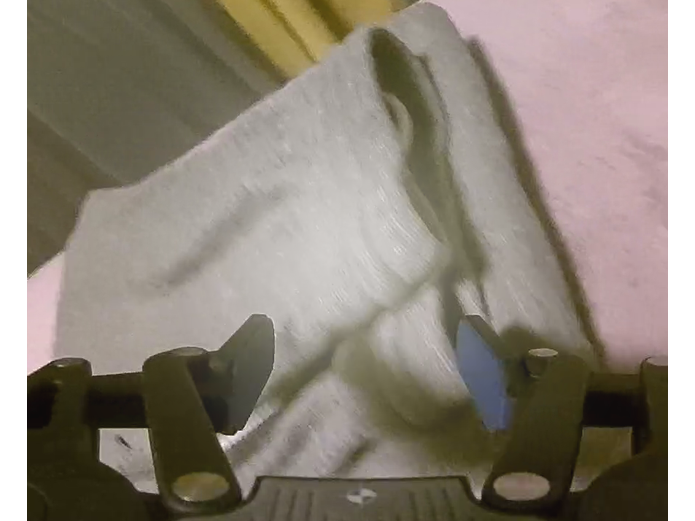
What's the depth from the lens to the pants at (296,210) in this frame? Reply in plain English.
Around 10.1 in.

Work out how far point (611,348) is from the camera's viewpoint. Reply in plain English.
Roughly 8.5 in.

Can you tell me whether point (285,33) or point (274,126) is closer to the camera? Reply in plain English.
The nearer one is point (274,126).

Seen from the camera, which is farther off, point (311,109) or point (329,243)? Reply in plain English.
My answer is point (311,109).

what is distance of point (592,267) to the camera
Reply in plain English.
I'd say 9.6 in.

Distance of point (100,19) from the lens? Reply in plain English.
41.0 in, roughly.

